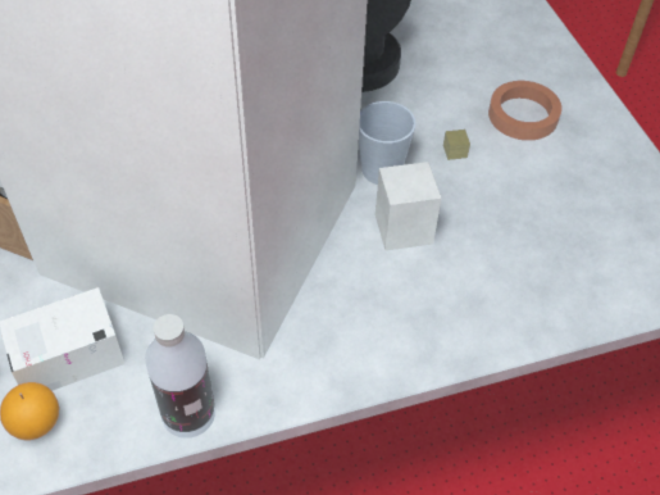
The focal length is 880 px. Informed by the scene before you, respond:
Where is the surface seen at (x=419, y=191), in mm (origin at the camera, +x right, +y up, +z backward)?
(112, 70, -1102)

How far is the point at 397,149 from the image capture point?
1.167 metres

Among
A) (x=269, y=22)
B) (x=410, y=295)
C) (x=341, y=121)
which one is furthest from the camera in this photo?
(x=410, y=295)

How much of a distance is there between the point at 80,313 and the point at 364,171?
0.442m

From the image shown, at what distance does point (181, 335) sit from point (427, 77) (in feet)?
2.249

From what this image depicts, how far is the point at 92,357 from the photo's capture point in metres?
1.013

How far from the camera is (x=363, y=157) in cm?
120.4

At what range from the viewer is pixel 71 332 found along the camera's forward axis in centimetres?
99.9

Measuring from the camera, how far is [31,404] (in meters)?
0.955

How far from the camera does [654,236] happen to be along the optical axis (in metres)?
1.187

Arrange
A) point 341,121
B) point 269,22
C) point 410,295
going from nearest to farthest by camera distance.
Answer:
1. point 269,22
2. point 341,121
3. point 410,295

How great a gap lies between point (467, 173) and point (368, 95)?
21.0 cm

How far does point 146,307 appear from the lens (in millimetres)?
1076

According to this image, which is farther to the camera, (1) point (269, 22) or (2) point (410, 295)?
(2) point (410, 295)

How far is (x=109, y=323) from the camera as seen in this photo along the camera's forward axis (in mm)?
1007

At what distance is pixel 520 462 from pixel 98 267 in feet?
3.247

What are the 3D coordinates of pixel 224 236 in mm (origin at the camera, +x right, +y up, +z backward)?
(-106, 11, -886)

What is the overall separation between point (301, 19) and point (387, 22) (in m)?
0.499

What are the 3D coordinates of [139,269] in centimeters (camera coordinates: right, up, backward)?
(-22.1, -2.6, -101.2)

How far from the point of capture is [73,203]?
957 millimetres

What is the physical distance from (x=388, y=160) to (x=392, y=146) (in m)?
0.031

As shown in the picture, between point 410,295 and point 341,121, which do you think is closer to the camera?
point 341,121
